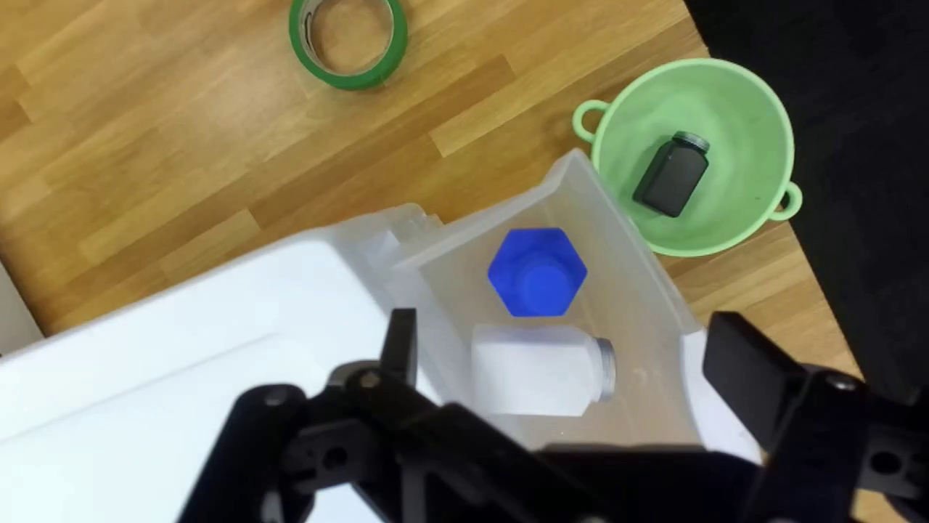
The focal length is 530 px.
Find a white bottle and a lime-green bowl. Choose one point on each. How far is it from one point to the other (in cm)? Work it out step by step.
White bottle: at (533, 371), depth ≈ 24.4 cm
Lime-green bowl: at (758, 145), depth ≈ 45.4 cm
Offset in the image plane ≈ 26.5 cm
Depth offset = 45.4 - 24.4 = 21.0 cm
Distance = √(offset in the image plane² + depth offset²) = √(26.5² + 21.0²) = 33.8 cm
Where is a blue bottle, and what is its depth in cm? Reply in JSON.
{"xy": [537, 273], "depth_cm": 21.6}
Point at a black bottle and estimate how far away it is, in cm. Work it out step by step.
Position in the image: (671, 177)
Opposite edges: (653, 210), (696, 135)
Apparent size = √((696 - 653)² + (210 - 135)²) = 86 px
True size ≈ 7.1 cm
Distance = focal length · true size / apparent size = 530 · 7.1 / 86 = 43.8 cm
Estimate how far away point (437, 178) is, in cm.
49.9
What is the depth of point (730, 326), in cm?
14.6
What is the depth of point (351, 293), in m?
0.195
